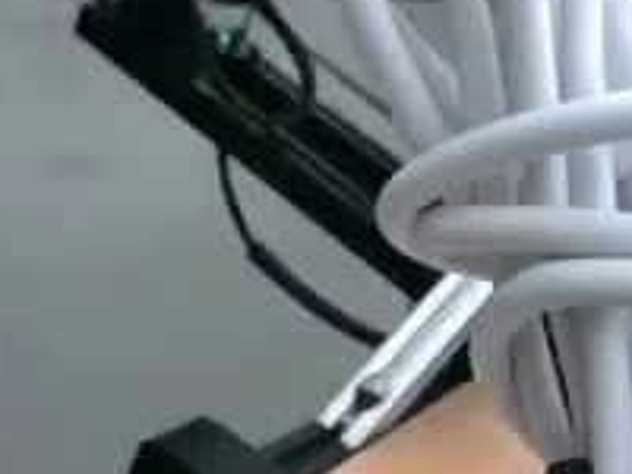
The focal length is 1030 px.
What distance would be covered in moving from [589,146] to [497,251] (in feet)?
0.045

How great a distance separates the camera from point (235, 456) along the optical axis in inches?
13.33

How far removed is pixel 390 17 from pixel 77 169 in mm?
1879

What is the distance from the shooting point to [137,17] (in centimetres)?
54.9

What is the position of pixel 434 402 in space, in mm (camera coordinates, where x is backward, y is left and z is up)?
(-418, -49, -68)

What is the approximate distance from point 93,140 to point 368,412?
1.719 meters

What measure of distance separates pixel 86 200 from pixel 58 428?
0.554 metres

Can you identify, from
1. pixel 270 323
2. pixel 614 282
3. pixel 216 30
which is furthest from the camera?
pixel 270 323

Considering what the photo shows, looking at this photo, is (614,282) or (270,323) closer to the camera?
(614,282)

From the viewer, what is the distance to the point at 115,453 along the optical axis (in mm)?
1393

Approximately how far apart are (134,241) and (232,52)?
128.7 centimetres

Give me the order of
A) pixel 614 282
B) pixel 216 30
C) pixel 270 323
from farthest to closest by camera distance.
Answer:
pixel 270 323
pixel 216 30
pixel 614 282

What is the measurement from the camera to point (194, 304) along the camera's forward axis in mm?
1720

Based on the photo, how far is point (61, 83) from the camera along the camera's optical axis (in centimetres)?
217.1

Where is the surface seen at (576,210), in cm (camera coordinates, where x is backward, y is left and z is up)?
(-9.7, -2.5, 0.3)

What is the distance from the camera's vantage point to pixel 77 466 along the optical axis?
136.1 cm

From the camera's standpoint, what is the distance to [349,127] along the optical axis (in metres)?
0.551

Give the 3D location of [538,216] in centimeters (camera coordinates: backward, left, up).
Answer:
(-9.7, -2.2, 0.2)

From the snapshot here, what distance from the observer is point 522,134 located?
3.74 inches

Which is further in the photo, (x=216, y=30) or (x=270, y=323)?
(x=270, y=323)

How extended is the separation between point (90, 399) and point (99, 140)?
710mm

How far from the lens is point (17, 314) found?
5.131ft
